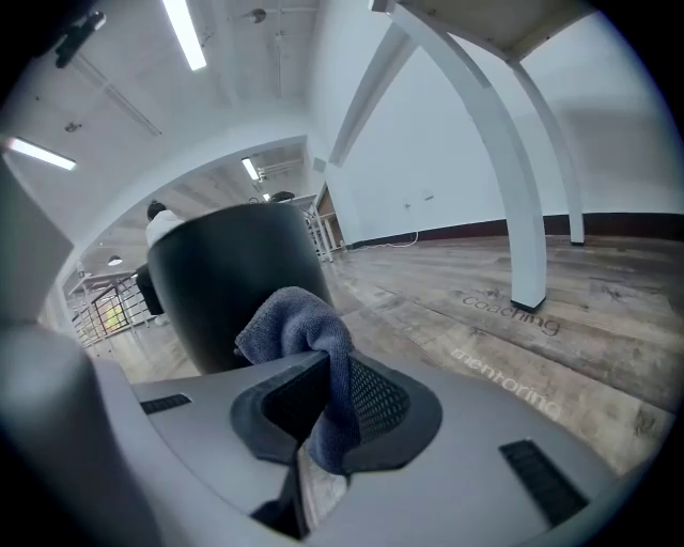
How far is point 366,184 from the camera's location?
6.064 ft

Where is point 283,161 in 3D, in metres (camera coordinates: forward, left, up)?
(4.005, 1.607, 3.162)

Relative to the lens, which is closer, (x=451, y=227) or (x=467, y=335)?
(x=467, y=335)

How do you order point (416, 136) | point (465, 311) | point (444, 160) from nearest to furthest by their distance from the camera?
point (465, 311) → point (444, 160) → point (416, 136)

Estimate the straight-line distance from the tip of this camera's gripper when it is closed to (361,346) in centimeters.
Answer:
20.8

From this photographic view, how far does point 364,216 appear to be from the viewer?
7.194ft

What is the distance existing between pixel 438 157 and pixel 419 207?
43.1cm

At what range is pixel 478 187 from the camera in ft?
2.237

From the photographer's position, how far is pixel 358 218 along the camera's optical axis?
7.960 ft

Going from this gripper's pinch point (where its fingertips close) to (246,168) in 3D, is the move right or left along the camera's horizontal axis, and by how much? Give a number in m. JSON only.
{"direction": "left", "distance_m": 2.472}

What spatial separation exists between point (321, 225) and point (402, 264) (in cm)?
120.1

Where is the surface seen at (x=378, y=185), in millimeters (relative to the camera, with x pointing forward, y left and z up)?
(1611, -435, 935)

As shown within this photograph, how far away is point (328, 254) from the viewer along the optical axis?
179.6 cm

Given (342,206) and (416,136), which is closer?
(416,136)

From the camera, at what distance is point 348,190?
7.824 ft

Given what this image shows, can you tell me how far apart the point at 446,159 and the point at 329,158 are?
75.93 inches

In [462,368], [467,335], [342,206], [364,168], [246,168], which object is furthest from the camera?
[246,168]

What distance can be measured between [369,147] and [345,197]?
0.977 m

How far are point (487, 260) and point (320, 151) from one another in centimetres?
276.6

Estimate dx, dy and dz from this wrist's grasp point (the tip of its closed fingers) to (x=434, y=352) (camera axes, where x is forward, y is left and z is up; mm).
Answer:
(104, -153, -72)

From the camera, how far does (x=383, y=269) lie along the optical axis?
792 mm

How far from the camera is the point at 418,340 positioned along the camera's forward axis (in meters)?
0.249

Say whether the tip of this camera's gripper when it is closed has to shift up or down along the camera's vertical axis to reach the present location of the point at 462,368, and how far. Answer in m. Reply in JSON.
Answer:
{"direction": "down", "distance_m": 0.076}

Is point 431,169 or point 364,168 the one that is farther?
point 364,168

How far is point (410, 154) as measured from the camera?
1.037 m

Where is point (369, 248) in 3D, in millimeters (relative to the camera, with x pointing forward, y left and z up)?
(2014, -384, 285)

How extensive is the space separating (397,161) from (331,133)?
3.987 ft
